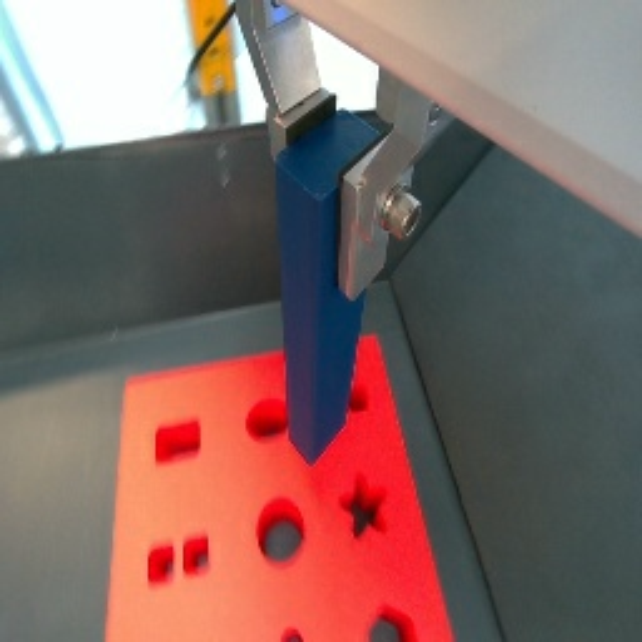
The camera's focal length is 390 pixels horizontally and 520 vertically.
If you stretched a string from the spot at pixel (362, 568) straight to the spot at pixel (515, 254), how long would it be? ~0.246 m
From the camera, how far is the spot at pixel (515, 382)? ~0.336 m
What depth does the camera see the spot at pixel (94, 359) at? ~0.405 m
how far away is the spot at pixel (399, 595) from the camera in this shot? ~0.275 m
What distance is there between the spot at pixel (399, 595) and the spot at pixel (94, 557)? ~0.249 m
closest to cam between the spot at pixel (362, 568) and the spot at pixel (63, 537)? The spot at pixel (362, 568)
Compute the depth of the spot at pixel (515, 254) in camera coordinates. ~0.357 m
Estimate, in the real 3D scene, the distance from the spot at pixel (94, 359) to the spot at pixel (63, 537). ~0.133 m
